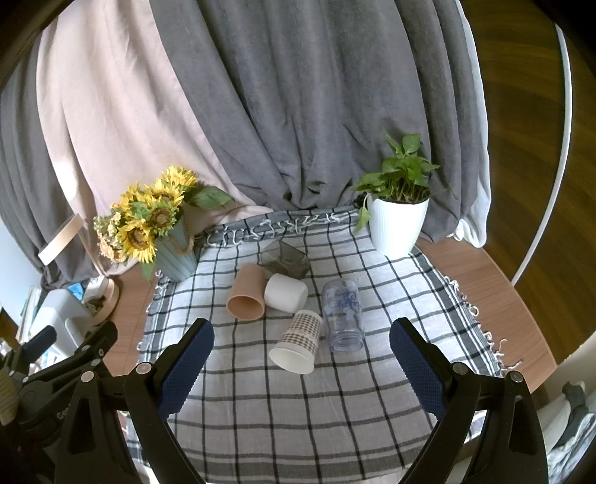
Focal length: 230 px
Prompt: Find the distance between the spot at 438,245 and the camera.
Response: 53.0 centimetres

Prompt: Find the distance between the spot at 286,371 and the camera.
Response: 35.5 centimetres

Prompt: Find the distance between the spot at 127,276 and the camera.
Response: 61.8 centimetres

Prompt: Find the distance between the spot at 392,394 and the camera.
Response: 29.5 centimetres

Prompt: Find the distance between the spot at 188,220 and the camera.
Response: 58.1 centimetres

